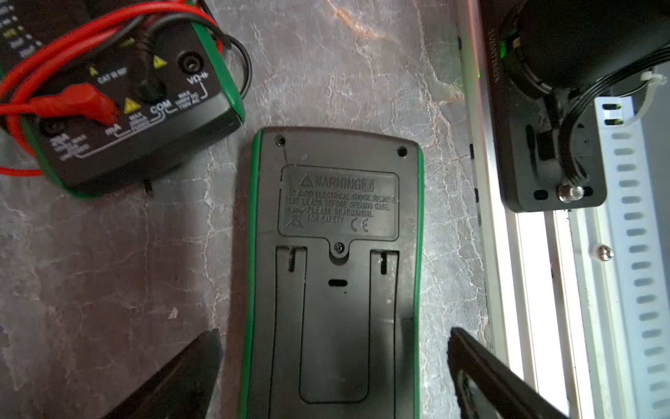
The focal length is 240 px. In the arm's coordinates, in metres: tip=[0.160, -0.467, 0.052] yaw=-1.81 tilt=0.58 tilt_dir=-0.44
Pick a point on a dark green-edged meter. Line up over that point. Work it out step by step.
Dark green-edged meter: pixel (336, 195)
Going straight down, the gripper lands at: (327, 323)
Offset right in the picture ≈ 0.004 m
Offset up in the picture ≈ 0.059 m
Picture right, in the arm's axes = (cos(yaw), sin(yaw)) = (cos(-1.81), sin(-1.81)) = (-0.237, -0.972)
Picture up, in the arm's axes = (-sin(yaw), cos(yaw)) = (0.972, -0.237)
Move = offset right * picture right + offset up * picture up = 0.004 * (-0.237, -0.972) + 0.059 * (0.972, -0.237) = (0.056, -0.018) m
Goal = tip + move = (0.160, -0.467) + (0.056, -0.018) = (0.216, -0.485) m
Length of the move = sqrt(0.056^2 + (-0.018)^2) = 0.059 m
Lined up before the move (within 0.02 m)? 0.059 >= 0.02, so no
